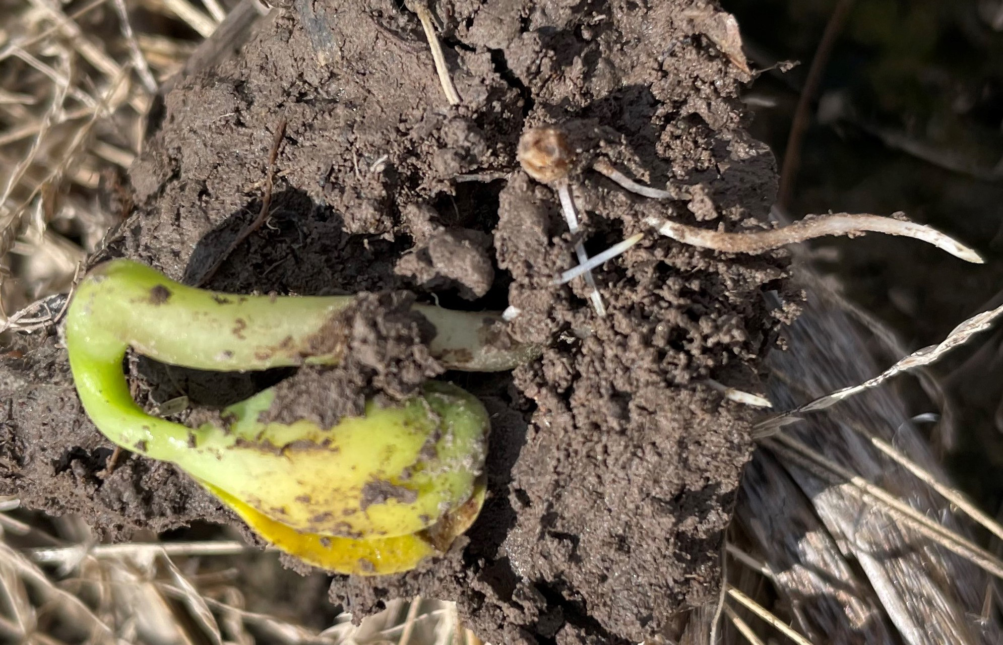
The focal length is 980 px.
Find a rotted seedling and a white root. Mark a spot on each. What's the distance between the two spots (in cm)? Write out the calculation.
Rotted seedling: pixel (298, 460), depth ~ 4.9 cm
White root: pixel (631, 183), depth ~ 5.2 cm
Difference in the image plane ~ 2.2 cm
Depth difference = 5.2 - 4.9 = 0.3 cm
Distance = sqrt(difference in the image plane**2 + depth difference**2) = sqrt(2.2**2 + 0.3**2) = 2.2 cm
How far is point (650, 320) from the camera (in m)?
0.051
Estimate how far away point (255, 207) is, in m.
0.057
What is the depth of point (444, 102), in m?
0.054
